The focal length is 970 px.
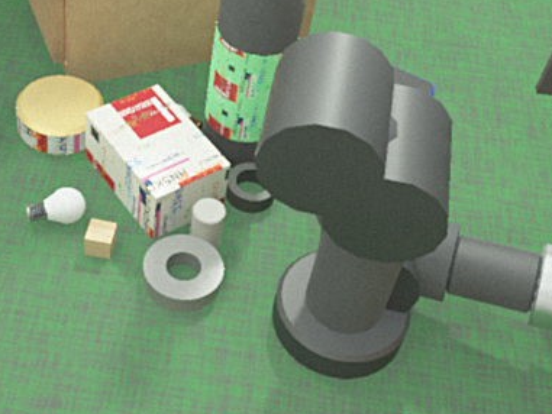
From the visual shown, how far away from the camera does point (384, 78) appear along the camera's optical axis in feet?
2.254

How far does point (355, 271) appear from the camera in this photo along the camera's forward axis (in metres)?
0.757

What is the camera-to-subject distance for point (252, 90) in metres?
0.889

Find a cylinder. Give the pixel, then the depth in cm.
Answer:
[207,220], 86.6 cm

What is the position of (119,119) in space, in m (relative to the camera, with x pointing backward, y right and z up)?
(-0.907, -0.147, 0.082)

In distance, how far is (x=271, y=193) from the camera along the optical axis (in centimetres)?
68.3

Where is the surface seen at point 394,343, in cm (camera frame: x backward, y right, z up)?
(-82.5, 9.9, -11.4)

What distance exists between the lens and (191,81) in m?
1.043

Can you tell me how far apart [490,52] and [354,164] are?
0.558 m

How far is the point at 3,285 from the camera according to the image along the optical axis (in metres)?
0.841

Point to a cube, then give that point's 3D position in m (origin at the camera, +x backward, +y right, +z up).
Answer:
[100,239], at (-0.860, -0.156, -0.029)

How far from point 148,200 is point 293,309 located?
0.163m

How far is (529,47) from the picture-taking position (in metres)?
1.166

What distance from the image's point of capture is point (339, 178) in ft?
2.172
